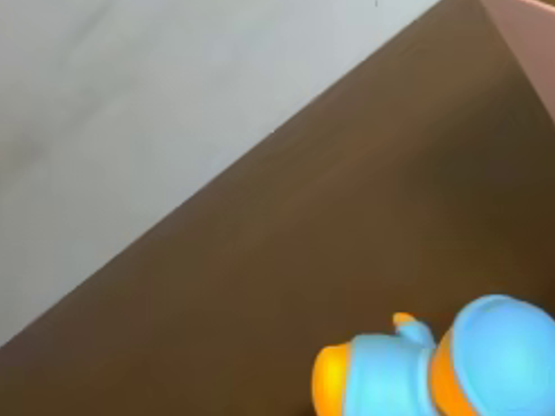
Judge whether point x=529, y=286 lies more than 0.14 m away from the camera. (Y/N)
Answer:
Y
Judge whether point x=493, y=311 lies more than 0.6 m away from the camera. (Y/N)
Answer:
N
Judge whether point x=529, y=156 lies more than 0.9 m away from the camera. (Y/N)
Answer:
N
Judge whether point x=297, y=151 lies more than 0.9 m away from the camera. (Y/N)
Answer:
N
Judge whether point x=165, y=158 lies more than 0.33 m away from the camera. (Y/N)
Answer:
Y
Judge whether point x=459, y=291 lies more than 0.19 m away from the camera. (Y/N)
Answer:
Y
